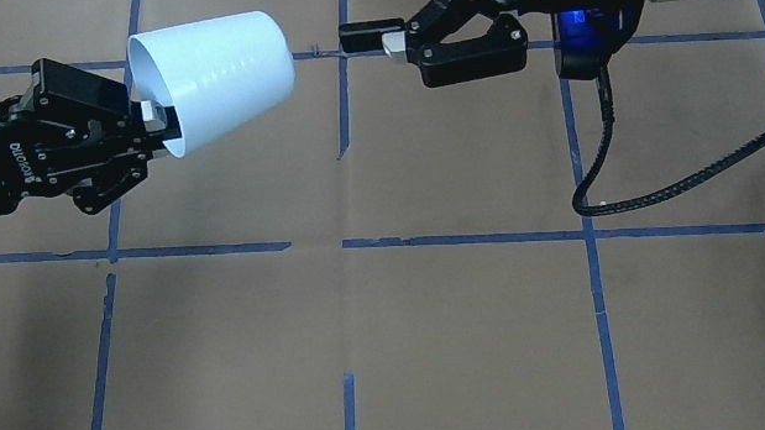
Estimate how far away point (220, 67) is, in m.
0.50
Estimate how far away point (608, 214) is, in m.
0.87
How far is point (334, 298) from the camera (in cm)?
86.2
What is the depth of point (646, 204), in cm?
87.6
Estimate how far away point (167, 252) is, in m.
0.89
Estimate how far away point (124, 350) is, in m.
0.85
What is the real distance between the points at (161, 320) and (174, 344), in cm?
3.0
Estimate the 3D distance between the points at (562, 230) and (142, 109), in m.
0.49
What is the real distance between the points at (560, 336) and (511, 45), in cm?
43.3
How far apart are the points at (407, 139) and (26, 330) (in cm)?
44.3
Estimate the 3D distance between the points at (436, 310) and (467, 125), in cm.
21.9
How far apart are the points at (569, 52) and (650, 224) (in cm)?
38.7
